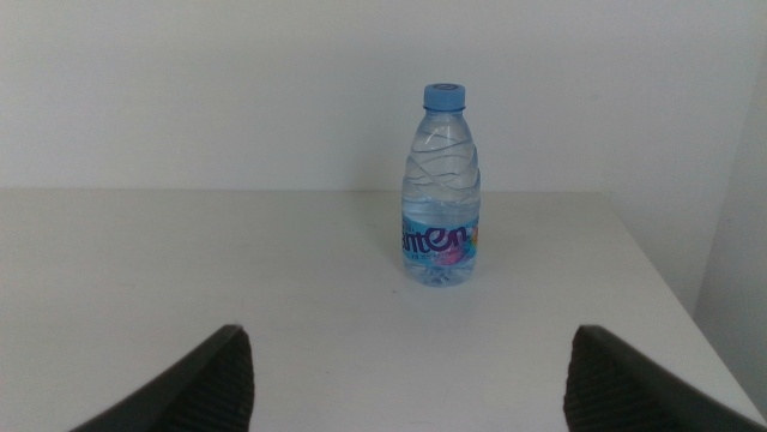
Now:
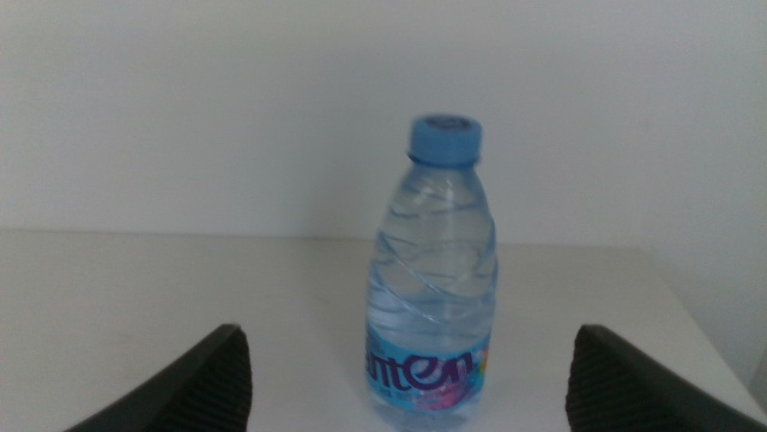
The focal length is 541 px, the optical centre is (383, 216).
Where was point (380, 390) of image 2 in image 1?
[411, 256]
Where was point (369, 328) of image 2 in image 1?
[404, 218]
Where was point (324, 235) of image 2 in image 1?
[368, 187]
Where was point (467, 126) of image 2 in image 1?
[457, 88]
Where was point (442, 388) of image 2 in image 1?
[448, 250]
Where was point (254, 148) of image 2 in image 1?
[319, 124]
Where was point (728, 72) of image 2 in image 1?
[652, 55]
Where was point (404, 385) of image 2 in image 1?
[426, 249]
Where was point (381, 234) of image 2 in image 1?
[410, 158]
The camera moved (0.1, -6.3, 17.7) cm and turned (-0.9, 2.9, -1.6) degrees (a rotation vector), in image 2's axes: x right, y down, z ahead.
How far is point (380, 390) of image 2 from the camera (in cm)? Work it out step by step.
In image 1: (411, 256)
Lens distortion: small
Corrected for the turn = (411, 256) rotated by (0.9, -2.9, 1.6) degrees = (383, 248)
Shift in y = 248 - 390 = -142 px
Pixels from centre = 248 - 216 = 32 px
Depth = (focal length * move down - pixels from centre * move ahead) / shift = (541 * (-6.3) - 32 * 17.7) / (-142) = (-3408.3 - 566.4) / (-142) = -3974.7 / (-142) = 28.0 cm
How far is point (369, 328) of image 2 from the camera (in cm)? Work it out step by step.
In image 1: (404, 218)
Lens distortion: small
Corrected for the turn = (404, 218) rotated by (0.9, -2.9, 1.6) degrees = (377, 210)
Shift in y = 210 - 328 = -118 px
Pixels from centre = 210 - 216 = -6 px
Depth = (focal length * move down - pixels from centre * move ahead) / shift = (541 * (-6.3) - (-6) * 17.7) / (-118) = (-3408.3 - (-106.2)) / (-118) = -3302.1 / (-118) = 28.0 cm
